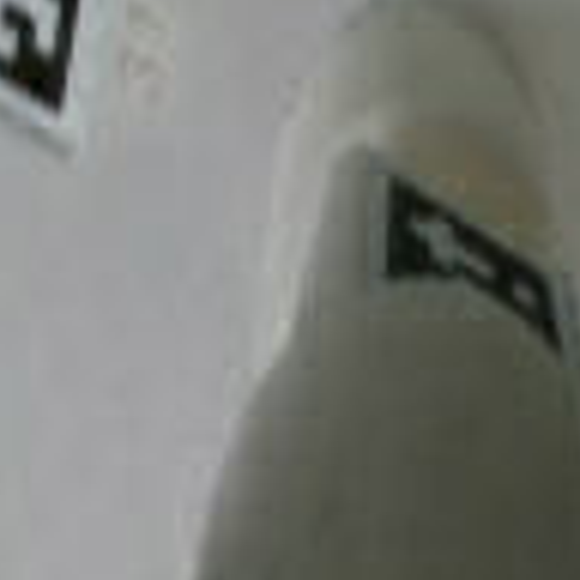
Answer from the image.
Of the disc at (256, 69) and the leg at (438, 552), the lower depth value goes to the leg.
The depth of the spot at pixel (51, 202) is 156 mm.
From the viewpoint of this photo, the spot at pixel (274, 9) is 145 mm away.
The distance separating the leg at (438, 552) and the disc at (256, 69) is roughly 90 mm.
In this photo, of the spot at pixel (516, 450) and the spot at pixel (172, 129), the one closer to the camera is the spot at pixel (516, 450).
The spot at pixel (274, 9) lies at a distance from the spot at pixel (274, 166) of about 14 mm.
